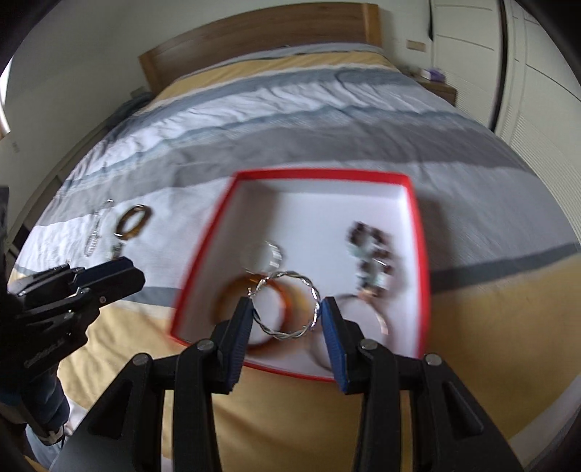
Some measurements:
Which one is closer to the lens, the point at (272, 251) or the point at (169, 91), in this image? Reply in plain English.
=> Should be the point at (272, 251).
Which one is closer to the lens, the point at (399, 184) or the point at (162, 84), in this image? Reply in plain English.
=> Should be the point at (399, 184).
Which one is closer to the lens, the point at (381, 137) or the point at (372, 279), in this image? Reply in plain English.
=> Should be the point at (372, 279).
